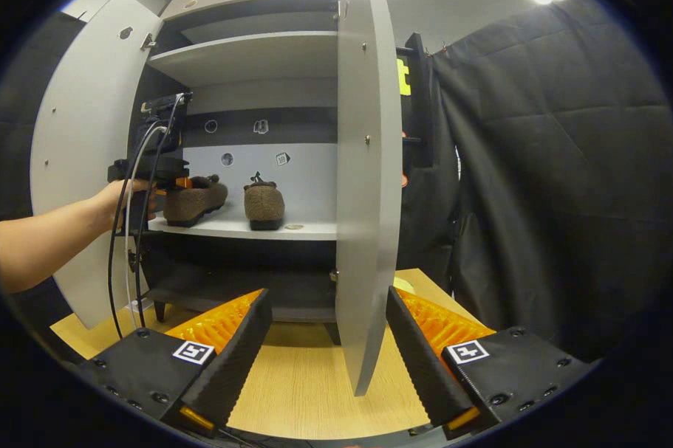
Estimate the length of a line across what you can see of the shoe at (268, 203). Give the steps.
Actual size ≈ 7.6 cm
Edges: (244, 203), (284, 203)
Apparent size = 284 - 244 = 40 px
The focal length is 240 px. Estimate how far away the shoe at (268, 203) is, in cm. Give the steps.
Depth = focal length * actual size / apparent size = 240 * 7.6 / 40 = 45.6 cm
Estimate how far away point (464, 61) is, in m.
0.859
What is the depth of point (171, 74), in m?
0.481
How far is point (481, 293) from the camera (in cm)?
76.9
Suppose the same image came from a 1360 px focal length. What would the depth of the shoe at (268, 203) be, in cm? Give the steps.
Depth = focal length * actual size / apparent size = 1360 * 7.6 / 40 = 258.4 cm
